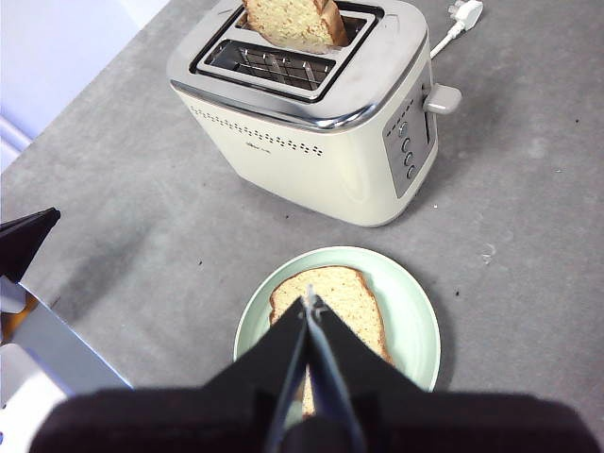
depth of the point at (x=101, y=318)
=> 53.0 cm
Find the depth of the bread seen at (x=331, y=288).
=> 43.8 cm
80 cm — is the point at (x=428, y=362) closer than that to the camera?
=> Yes
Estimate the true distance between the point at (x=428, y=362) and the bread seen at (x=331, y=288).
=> 11.6 cm
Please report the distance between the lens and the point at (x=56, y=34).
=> 118.4 cm
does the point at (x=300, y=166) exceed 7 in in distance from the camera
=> Yes
